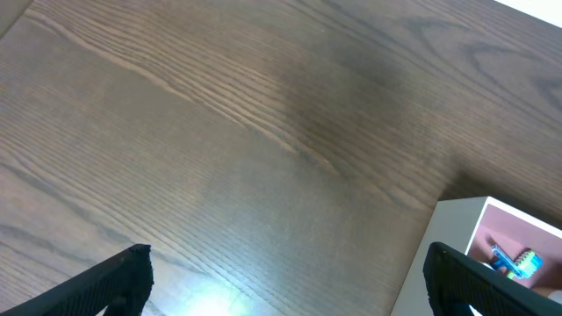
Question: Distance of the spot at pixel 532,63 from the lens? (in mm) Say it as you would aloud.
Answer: four hundred five millimetres

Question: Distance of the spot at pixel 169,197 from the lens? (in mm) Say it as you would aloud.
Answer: three hundred fifty-nine millimetres

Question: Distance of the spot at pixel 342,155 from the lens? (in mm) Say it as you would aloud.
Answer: three hundred seventy-two millimetres

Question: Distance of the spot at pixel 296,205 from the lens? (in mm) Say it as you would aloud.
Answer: three hundred fifty-eight millimetres

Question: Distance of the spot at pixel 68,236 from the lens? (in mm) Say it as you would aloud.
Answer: three hundred forty-eight millimetres

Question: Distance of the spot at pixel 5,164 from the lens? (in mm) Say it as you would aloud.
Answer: three hundred sixty-six millimetres

